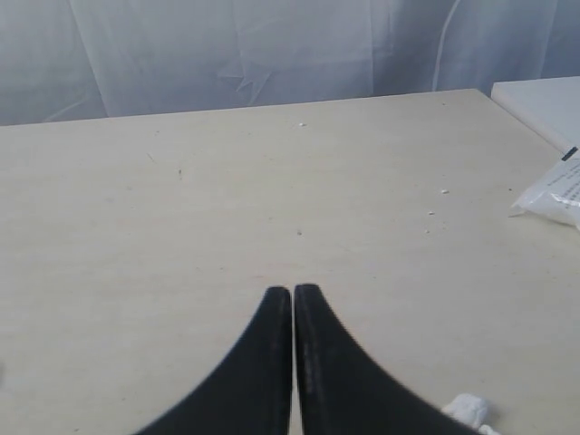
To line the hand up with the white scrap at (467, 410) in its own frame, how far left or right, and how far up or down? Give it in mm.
right: 102mm and down: 131mm

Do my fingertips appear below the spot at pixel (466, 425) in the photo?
no

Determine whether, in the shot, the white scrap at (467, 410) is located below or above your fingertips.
below

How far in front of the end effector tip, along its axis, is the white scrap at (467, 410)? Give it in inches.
3.9in

